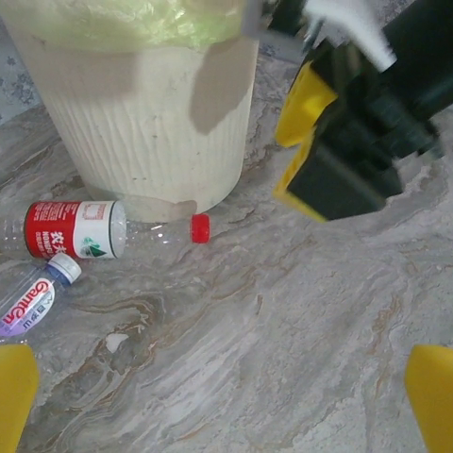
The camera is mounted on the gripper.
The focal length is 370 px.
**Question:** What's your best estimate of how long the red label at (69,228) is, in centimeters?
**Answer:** roughly 10.2cm

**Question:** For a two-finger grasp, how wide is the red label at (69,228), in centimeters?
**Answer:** roughly 6.0cm

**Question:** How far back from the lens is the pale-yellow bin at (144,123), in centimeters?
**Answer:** roughly 33.3cm

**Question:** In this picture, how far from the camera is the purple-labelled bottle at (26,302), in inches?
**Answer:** roughly 13.1in

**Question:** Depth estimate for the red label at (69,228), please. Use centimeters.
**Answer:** roughly 37.8cm

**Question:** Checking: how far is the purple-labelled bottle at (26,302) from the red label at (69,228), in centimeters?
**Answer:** roughly 8.3cm

